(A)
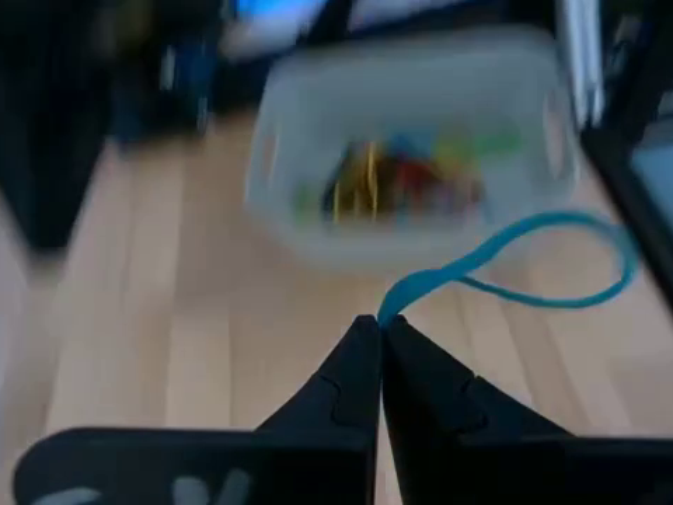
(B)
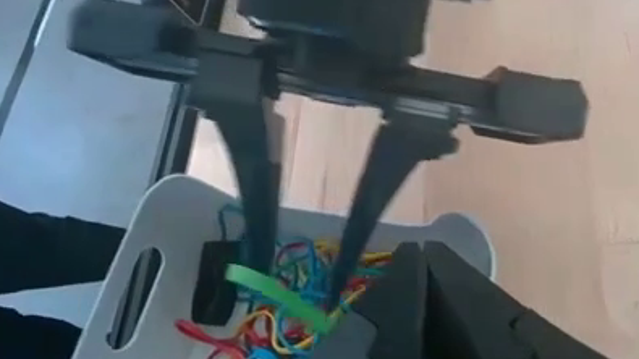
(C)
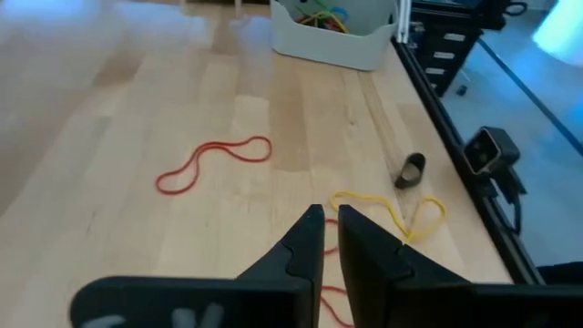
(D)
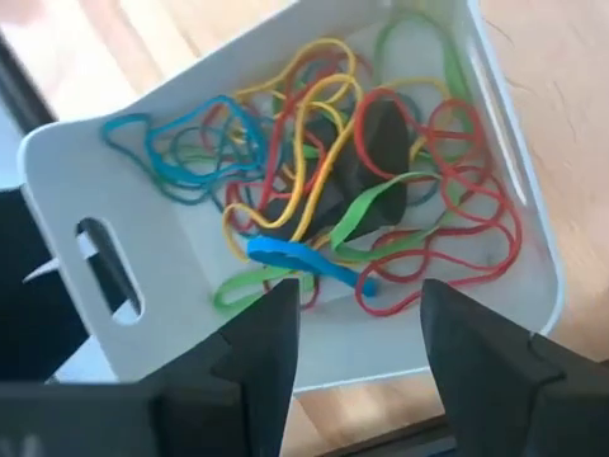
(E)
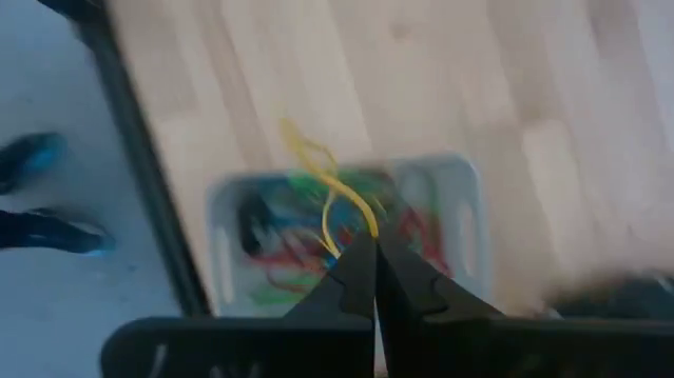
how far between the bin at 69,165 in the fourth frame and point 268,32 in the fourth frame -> About 0.116 metres, straight-line.
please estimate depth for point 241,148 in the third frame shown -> 0.346 metres.
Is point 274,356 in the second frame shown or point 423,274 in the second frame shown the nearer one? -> point 423,274 in the second frame shown
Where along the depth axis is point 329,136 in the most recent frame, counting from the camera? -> About 0.313 metres.
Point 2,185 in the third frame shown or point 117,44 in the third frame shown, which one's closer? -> Should be point 2,185 in the third frame shown.
